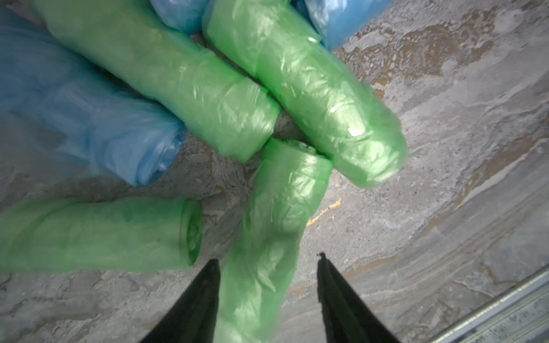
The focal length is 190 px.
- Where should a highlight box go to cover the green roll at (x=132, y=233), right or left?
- Left
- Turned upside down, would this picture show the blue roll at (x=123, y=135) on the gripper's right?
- Yes
